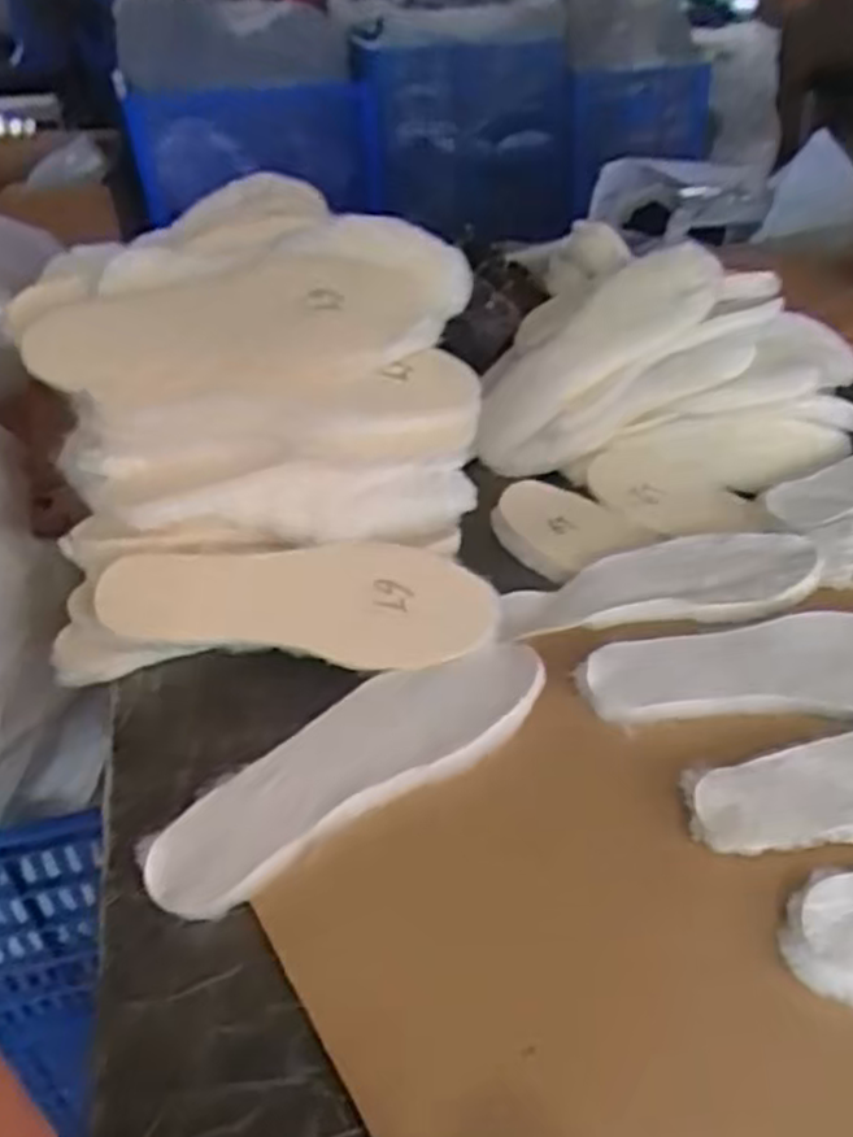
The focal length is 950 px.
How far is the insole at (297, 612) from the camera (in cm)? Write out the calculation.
Endpoints: (95, 607), (498, 607)
Real size ≈ 30.3 cm
Size in the image = 498 − 95 = 403 px
Depth = focal length × real size / size in the image = 950 × 30.3 / 403 = 71.4 cm
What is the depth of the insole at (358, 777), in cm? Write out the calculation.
Endpoints: (144, 885), (534, 650)
Real size ≈ 30.3 cm
Size in the image = √((534 − 144)² + (885 − 650)²) = 455 px
Depth = focal length × real size / size in the image = 950 × 30.3 / 455 = 63.3 cm
